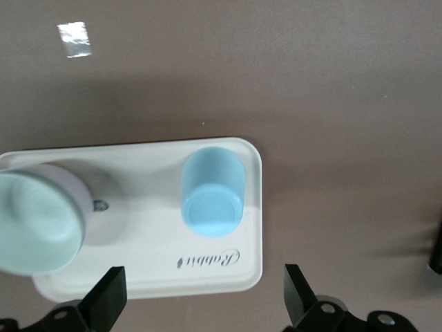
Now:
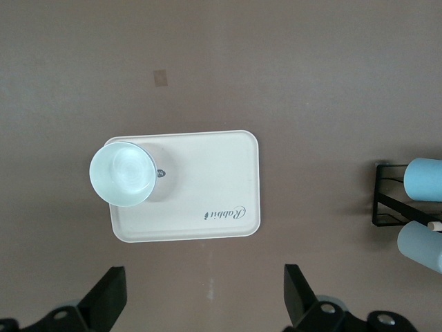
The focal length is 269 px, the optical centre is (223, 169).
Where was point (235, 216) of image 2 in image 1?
[223, 263]
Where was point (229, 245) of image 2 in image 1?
[216, 297]
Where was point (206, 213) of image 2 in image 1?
[180, 259]
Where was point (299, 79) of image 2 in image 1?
[341, 41]
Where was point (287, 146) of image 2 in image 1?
[310, 161]
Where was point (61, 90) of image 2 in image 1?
out of view
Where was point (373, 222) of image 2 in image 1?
[430, 265]
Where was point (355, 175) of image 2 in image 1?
[414, 201]
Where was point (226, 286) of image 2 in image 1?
out of view
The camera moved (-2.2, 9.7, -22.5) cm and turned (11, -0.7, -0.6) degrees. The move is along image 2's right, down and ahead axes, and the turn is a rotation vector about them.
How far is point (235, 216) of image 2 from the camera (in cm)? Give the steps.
Match in image 1: (223, 263)
Lens distortion: small
Corrected for the turn = (223, 263) rotated by (-11, 0.7, 0.6) degrees = (225, 326)
Parallax in y = 326 − 216 = 110 px
Pixels from centre = 326 − 169 = 157 px
Depth = (focal length × move down − pixels from centre × move ahead) / parallax = (269 × 9.7 − 157 × (-22.5)) / 110 = (2609.3 − (-3532.5)) / 110 = 6141.8 / 110 = 55.8 cm
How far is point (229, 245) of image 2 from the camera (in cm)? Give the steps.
Match in image 1: (216, 297)
Lens distortion: small
Corrected for the turn = (216, 297) rotated by (-11, 0.7, 0.6) degrees = (217, 368)
Parallax in y = 368 − 245 = 123 px
Pixels from centre = 368 − 169 = 199 px
Depth = (focal length × move down − pixels from centre × move ahead) / parallax = (269 × 9.7 − 199 × (-22.5)) / 123 = (2609.3 − (-4477.5)) / 123 = 7086.8 / 123 = 57.6 cm
